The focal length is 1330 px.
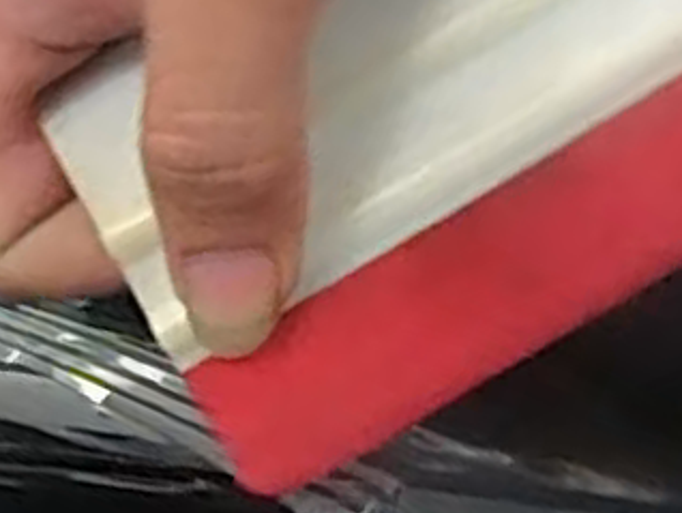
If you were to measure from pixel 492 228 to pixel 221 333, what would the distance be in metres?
0.043

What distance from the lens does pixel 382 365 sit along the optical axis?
0.201m

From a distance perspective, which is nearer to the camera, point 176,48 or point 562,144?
point 176,48

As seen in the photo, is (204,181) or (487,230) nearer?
(204,181)

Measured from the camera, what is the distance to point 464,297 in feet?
0.658

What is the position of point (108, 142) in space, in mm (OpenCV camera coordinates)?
(-36, -17, 203)

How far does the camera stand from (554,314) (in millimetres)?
200

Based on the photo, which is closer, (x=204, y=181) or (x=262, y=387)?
(x=204, y=181)

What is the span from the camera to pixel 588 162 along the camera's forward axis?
19.9 centimetres

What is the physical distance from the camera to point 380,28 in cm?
19.9

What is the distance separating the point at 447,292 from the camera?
20.1cm

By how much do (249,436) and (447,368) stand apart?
31mm

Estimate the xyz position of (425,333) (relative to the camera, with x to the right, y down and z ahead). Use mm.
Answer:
(13, 11, 201)

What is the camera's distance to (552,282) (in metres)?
0.199

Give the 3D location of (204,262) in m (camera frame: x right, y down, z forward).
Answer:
(-0.020, 0.001, 0.193)

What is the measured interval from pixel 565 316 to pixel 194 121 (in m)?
0.064

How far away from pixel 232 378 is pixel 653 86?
77mm

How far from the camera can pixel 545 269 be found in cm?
20.0

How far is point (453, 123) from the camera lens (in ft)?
0.653

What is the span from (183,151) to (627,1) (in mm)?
71
